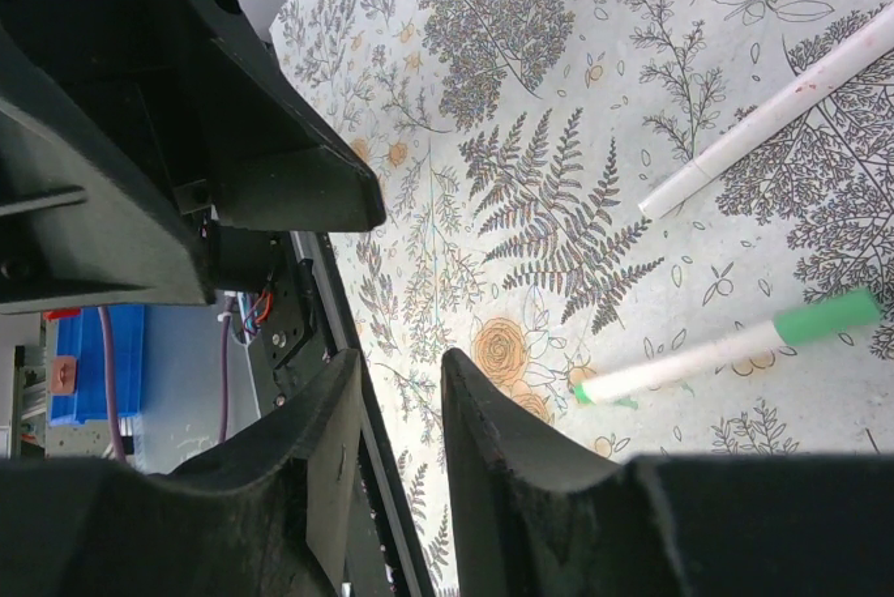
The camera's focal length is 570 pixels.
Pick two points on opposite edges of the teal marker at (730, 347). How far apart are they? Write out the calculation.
Real size: about 12.6 cm
Edge pixels: (576, 394), (876, 303)
Apparent size = sqrt((876 - 576)^2 + (394 - 303)^2) = 313 px
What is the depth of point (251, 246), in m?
0.50
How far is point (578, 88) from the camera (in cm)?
30.3
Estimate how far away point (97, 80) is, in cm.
15.5
